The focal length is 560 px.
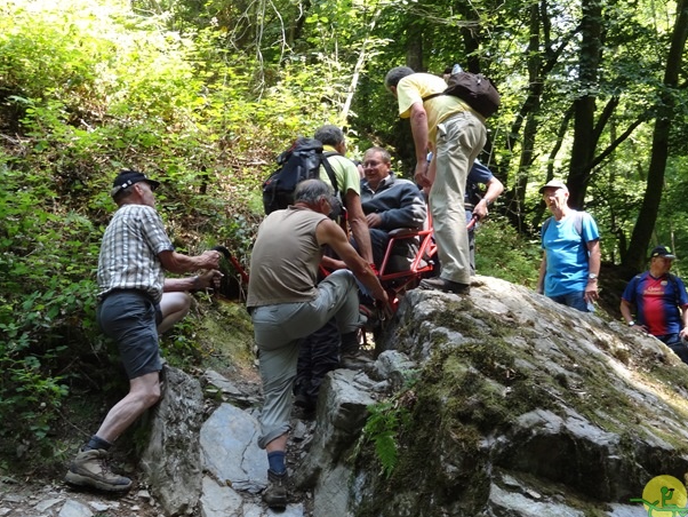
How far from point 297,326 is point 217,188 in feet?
13.1

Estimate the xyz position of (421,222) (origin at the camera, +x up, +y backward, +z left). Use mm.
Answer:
(358, -5576, -766)

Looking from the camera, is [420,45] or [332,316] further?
[420,45]

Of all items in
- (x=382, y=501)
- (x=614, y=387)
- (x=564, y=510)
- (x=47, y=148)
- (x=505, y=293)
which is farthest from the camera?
(x=47, y=148)

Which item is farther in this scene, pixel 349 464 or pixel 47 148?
pixel 47 148

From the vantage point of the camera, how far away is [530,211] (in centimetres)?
1571

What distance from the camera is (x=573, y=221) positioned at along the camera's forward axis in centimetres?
602

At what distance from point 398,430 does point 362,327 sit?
2.03 meters

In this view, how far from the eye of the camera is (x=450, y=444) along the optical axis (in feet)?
10.3

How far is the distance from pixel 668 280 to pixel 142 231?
19.7ft

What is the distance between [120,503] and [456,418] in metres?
2.30

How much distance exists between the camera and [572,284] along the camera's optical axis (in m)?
6.06

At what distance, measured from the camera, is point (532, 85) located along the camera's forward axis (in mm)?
12351

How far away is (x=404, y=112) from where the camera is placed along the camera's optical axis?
5012mm

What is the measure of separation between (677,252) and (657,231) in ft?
4.59

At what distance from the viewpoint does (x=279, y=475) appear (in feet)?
12.7

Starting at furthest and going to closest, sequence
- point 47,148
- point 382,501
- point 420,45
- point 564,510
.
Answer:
point 420,45
point 47,148
point 382,501
point 564,510

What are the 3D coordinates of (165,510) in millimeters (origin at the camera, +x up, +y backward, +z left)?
(-1688, -3772, 1198)

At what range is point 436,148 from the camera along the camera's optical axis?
4.82 m

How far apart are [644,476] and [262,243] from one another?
283cm

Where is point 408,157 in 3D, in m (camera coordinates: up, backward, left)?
(2.52, -14.00, -1.61)

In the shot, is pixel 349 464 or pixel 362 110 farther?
pixel 362 110

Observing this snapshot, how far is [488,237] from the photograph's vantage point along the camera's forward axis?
1185 centimetres
